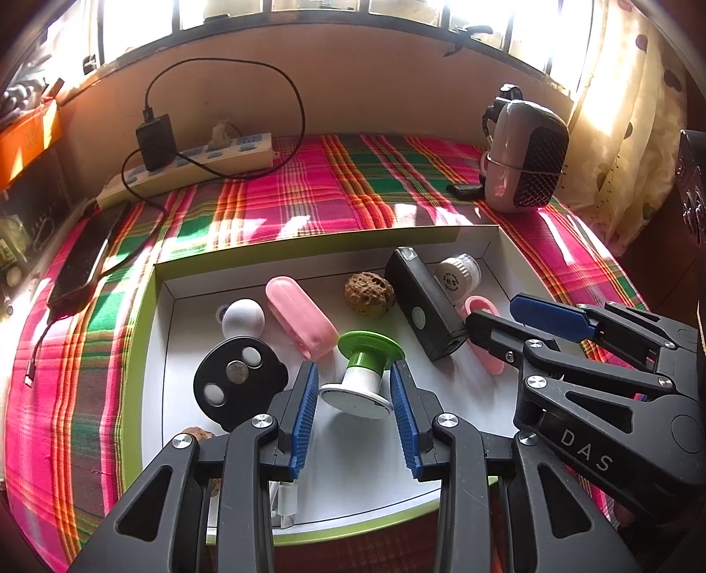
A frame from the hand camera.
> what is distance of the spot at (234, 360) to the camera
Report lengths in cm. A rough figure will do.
12cm
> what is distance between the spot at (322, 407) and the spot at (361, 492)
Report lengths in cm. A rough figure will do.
5cm
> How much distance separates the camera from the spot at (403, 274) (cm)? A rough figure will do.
16cm
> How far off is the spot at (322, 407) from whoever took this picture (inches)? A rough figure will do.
5in
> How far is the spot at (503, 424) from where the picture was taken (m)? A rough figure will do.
0.12m
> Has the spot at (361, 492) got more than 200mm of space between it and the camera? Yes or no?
no
